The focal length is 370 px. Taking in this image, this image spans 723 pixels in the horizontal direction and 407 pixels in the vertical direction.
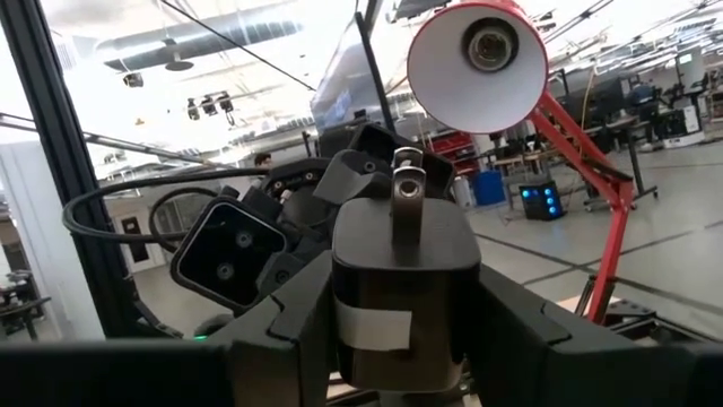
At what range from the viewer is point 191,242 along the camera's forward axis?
0.170 m

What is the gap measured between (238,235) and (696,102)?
667.4 cm

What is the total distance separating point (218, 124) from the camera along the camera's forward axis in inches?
181.62

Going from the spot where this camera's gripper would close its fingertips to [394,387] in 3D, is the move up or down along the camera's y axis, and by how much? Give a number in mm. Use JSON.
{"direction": "down", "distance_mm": 25}

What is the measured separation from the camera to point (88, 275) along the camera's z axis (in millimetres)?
458

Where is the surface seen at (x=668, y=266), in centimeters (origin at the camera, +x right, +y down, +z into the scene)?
(228.9, 45.4, 272.9)

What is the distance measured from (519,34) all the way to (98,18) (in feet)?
12.947

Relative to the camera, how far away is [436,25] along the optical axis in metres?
0.338

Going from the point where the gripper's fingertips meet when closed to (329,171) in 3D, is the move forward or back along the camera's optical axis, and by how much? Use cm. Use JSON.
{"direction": "forward", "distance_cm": 5.8}

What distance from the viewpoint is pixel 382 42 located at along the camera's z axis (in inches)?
156.90

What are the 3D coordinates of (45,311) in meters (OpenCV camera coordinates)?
(-2.880, 0.964, 3.324)

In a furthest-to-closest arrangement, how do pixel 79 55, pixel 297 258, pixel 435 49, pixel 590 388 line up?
pixel 79 55, pixel 435 49, pixel 297 258, pixel 590 388

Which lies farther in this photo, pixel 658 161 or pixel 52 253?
pixel 658 161

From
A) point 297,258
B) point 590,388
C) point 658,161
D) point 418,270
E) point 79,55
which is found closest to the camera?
point 590,388

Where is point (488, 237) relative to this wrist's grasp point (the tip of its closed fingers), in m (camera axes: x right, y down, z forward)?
(1.602, 0.395, 4.579)

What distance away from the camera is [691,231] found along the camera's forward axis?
315.9cm

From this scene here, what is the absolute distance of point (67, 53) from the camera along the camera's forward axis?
10.565ft

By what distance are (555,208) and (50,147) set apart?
520.8cm

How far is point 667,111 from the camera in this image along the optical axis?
16.091 feet

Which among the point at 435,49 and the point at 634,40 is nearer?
the point at 435,49

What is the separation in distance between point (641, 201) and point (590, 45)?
2078 mm

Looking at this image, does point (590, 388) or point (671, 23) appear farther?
point (671, 23)

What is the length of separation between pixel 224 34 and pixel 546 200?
4.211 meters

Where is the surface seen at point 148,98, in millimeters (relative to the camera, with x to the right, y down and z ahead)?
(-2410, -1202, 4127)

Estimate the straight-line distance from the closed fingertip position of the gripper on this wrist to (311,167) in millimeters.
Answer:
158

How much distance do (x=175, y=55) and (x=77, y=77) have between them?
3.005 feet

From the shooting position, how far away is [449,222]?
92 mm
